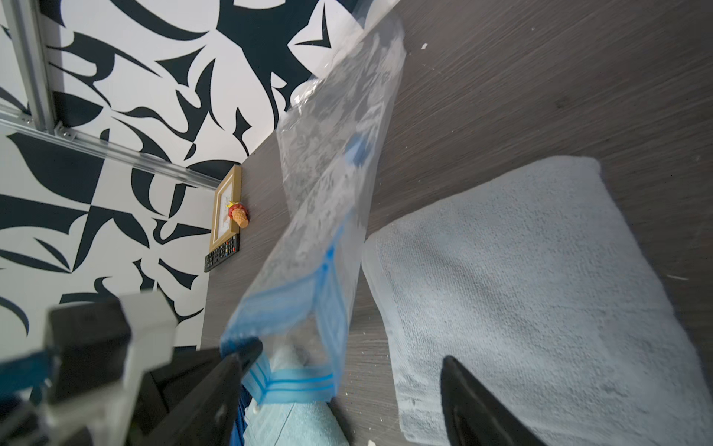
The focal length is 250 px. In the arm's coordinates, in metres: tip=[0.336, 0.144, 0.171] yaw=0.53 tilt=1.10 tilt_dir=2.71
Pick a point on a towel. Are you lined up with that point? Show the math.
Towel: pixel (511, 279)
Where the gripper would land if lowered vertically: (485, 348)
Offset right in the picture ≈ 0.026 m
Offset up in the picture ≈ 0.043 m
Picture right, in the arm's axes = (cos(yaw), sin(yaw)) = (cos(0.53), sin(0.53)) = (0.863, 0.506)
Picture up, in the arm's axes = (-sin(yaw), cos(yaw)) = (-0.506, 0.863)
Move = offset right · picture right + offset up · picture up = 0.026 · (0.863, 0.506) + 0.043 · (-0.506, 0.863) = (0.001, 0.050) m
Goal = tip + move = (0.336, 0.144) + (0.001, 0.050) = (0.337, 0.194) m
Length of the move = √(0.001² + 0.050²) = 0.050 m
Lined up (within 0.02 m)? 0.050 ≥ 0.02, so no
